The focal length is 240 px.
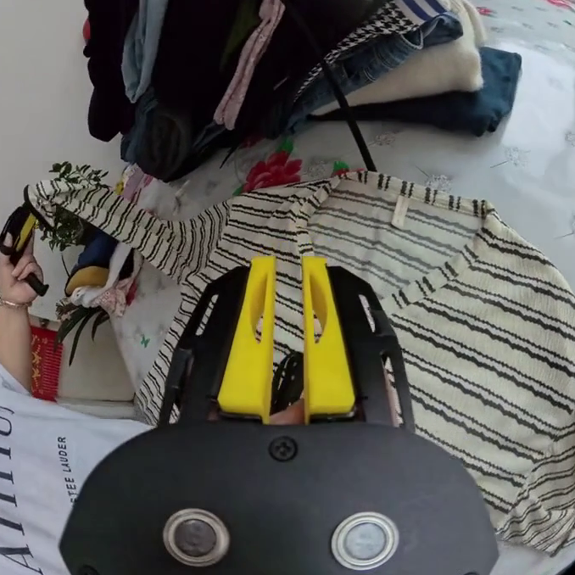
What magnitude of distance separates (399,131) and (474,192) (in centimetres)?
12.6

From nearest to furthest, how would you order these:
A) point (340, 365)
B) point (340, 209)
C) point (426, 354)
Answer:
point (340, 365), point (426, 354), point (340, 209)

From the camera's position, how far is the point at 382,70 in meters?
0.169

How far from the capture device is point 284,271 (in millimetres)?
275

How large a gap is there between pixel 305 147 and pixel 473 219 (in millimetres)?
258

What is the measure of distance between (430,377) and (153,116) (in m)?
0.561

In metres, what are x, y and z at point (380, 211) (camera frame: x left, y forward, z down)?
(-0.099, 0.232, -0.078)

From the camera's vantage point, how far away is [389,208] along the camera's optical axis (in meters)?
0.227

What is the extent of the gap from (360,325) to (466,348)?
0.156 metres

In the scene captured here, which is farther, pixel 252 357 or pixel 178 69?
pixel 178 69

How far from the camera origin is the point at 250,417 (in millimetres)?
61

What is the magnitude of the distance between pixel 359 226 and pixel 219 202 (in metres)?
0.281

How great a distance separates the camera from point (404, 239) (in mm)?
217

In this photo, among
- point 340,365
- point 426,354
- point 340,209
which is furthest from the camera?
point 340,209

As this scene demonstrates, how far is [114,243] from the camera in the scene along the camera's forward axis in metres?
0.503

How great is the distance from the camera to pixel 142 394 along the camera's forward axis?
371 millimetres

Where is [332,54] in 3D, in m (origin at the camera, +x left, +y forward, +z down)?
(-0.055, 0.178, -0.250)

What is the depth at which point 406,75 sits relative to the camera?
0.174 meters

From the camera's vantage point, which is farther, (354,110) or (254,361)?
(354,110)

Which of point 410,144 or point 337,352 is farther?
point 410,144

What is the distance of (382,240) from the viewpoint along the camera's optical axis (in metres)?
0.228

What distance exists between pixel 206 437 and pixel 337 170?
313mm

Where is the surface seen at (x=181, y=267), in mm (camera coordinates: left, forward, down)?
(186, 388, -33)
